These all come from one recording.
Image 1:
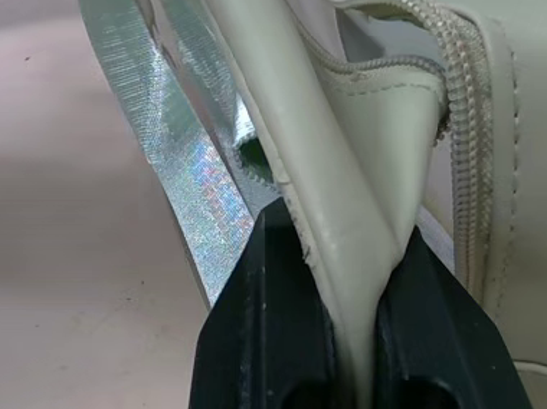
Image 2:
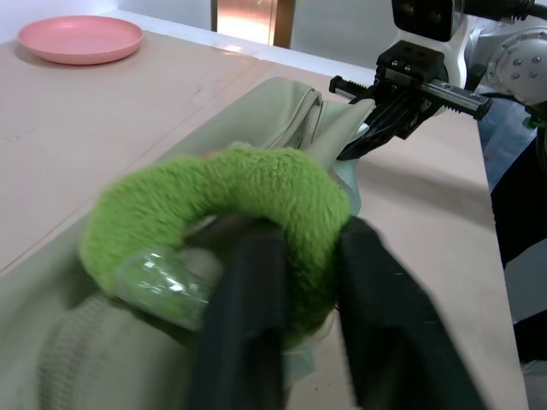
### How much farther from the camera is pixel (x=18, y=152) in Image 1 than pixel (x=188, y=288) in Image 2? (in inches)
8.8 inches

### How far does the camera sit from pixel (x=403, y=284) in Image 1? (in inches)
2.7 inches

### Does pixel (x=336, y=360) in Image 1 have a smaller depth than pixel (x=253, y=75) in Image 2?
yes

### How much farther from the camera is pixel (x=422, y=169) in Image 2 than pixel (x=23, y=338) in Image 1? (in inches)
7.4 inches

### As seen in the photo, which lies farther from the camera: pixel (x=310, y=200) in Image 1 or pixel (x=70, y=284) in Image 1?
pixel (x=70, y=284) in Image 1

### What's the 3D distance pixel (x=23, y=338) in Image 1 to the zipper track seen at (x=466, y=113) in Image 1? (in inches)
7.8 inches

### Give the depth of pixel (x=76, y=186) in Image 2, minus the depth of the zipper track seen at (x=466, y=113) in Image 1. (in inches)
9.2 inches

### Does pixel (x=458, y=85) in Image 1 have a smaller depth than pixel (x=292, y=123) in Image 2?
yes

